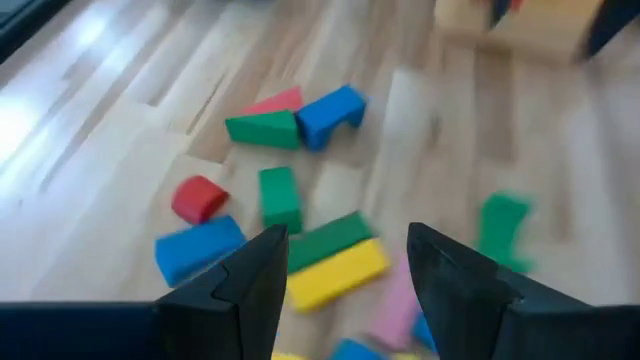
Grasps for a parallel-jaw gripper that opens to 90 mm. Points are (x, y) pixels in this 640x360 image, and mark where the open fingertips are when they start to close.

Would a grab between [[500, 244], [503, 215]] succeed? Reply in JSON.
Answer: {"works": false, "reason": "too_narrow"}

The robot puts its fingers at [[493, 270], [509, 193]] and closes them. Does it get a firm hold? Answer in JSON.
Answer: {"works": true}

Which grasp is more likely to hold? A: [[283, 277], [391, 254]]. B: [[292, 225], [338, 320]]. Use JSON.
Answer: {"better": "A", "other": "blocked"}

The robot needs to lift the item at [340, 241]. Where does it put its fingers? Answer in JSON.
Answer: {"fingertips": [[278, 278], [387, 246]]}

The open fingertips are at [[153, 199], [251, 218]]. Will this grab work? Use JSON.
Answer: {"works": true}

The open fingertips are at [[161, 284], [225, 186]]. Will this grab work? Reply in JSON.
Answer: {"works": true}

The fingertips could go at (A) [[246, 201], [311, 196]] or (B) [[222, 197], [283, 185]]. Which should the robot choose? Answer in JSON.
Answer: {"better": "A", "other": "finger_hits_object"}

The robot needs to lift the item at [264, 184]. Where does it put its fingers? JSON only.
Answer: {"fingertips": [[248, 203], [309, 192]]}

